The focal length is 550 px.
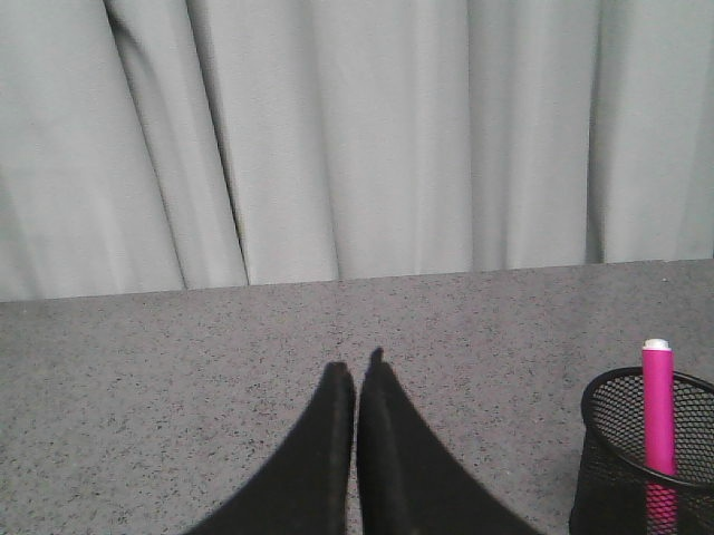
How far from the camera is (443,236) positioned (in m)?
0.62

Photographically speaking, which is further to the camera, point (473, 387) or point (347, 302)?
point (347, 302)

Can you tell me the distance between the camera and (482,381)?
467 millimetres

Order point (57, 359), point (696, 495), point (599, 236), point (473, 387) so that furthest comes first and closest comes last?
point (599, 236), point (57, 359), point (473, 387), point (696, 495)

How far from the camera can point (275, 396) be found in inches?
18.16

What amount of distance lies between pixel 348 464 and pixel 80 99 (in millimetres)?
557

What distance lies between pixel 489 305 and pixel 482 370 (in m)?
0.11

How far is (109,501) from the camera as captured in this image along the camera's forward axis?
1.229 ft

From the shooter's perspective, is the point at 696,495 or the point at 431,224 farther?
the point at 431,224

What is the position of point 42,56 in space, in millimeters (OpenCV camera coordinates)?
(-296, -178, 522)

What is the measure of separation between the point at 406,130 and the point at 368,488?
0.53 metres

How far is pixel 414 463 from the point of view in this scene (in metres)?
0.08

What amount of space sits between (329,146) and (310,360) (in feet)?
0.78

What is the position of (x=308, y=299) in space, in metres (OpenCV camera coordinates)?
(-0.054, 0.059, 0.601)

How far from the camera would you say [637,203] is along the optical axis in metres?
0.62

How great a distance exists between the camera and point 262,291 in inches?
24.35

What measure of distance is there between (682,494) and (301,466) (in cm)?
25.8

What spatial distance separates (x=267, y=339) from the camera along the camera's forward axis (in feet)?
1.76

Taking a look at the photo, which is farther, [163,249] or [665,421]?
[163,249]

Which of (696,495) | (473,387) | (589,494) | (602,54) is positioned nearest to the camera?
(696,495)

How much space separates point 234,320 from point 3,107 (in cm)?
31.5

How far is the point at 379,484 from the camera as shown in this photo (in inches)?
2.91

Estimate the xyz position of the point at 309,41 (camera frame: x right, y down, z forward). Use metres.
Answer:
(-0.048, -0.203, 0.551)
